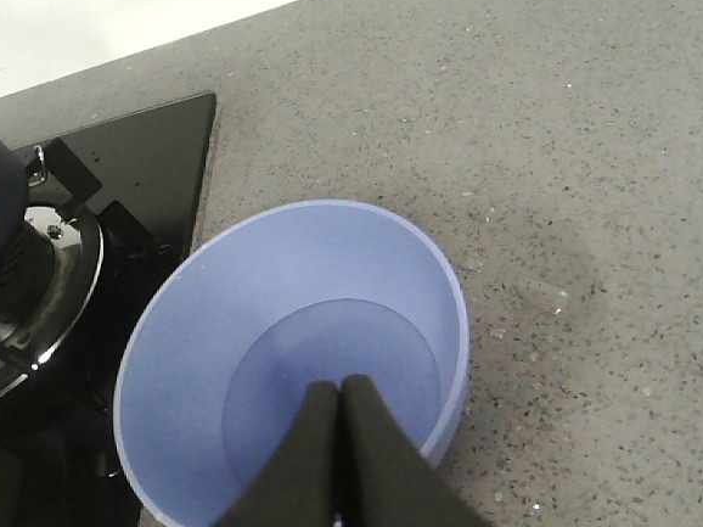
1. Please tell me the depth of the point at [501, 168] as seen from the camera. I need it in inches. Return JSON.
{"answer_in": 13.7}
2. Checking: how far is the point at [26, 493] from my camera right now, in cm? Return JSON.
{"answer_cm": 31.5}
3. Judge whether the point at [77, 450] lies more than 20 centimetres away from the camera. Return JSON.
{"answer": true}
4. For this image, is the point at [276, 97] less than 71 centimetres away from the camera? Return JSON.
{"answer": true}
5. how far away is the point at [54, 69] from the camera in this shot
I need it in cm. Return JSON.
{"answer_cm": 58.5}
